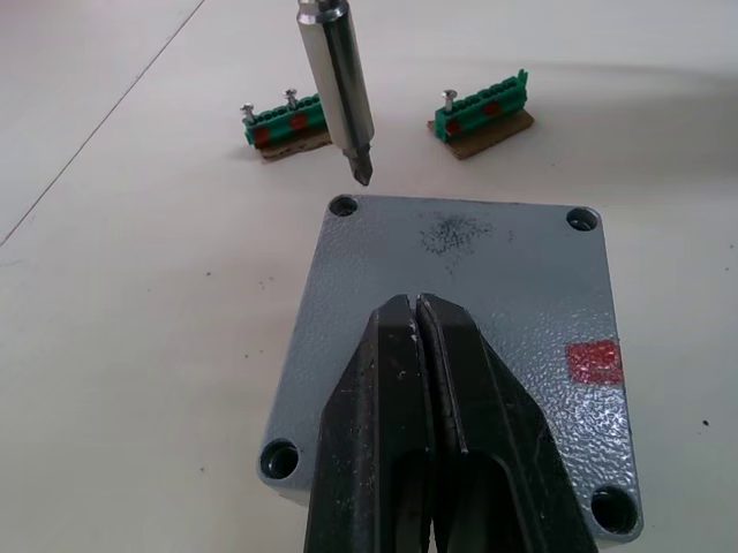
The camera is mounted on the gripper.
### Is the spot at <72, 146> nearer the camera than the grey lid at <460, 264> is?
no

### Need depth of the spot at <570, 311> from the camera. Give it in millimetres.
102 millimetres.

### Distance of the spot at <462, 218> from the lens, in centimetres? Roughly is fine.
Approximately 12 centimetres.

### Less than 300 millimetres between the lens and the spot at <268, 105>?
yes

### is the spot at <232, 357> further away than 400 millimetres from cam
no

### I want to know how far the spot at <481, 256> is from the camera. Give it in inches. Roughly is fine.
The depth is 4 inches.

